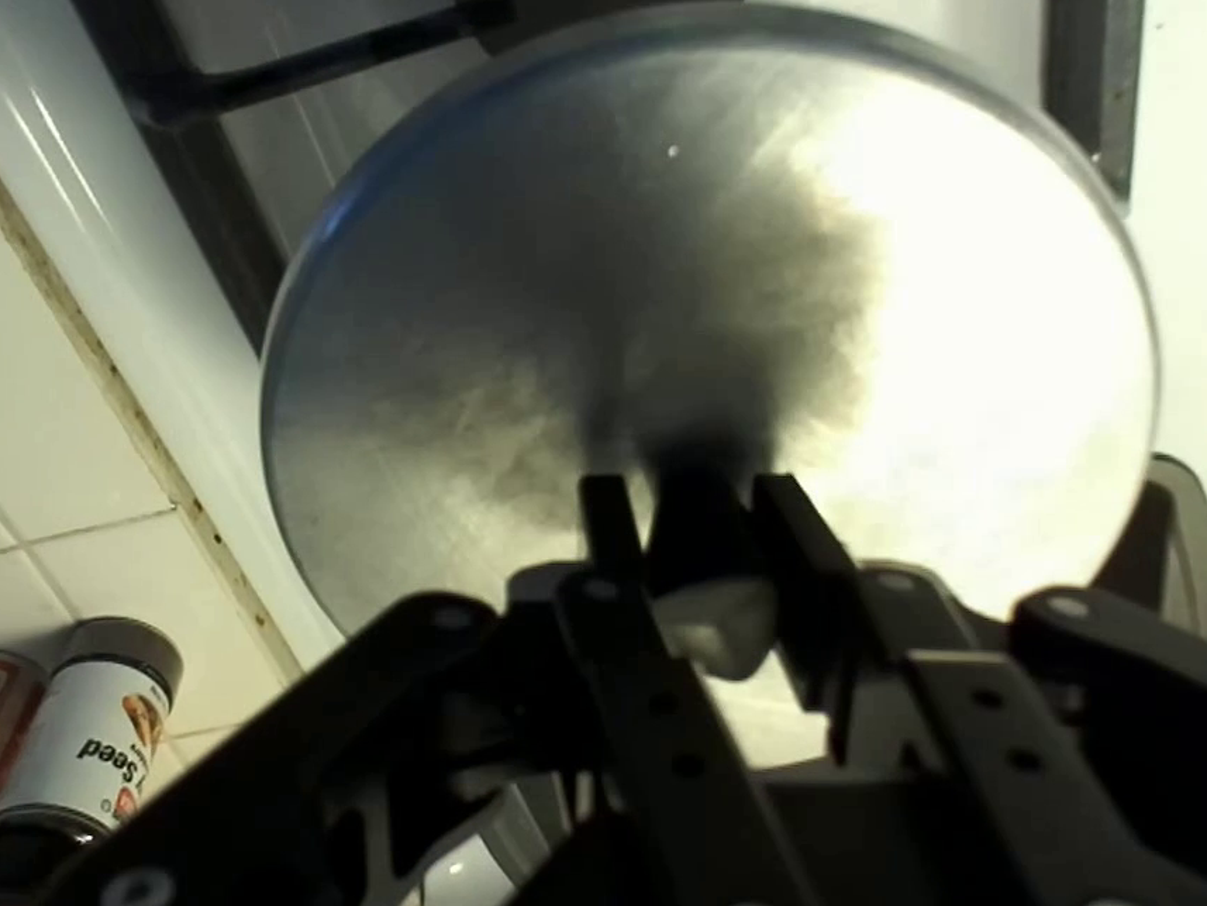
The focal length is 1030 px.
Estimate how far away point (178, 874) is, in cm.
8.3
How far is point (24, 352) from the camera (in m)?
0.319
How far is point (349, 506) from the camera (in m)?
0.173
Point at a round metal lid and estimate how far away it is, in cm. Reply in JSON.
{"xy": [718, 237], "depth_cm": 14.6}
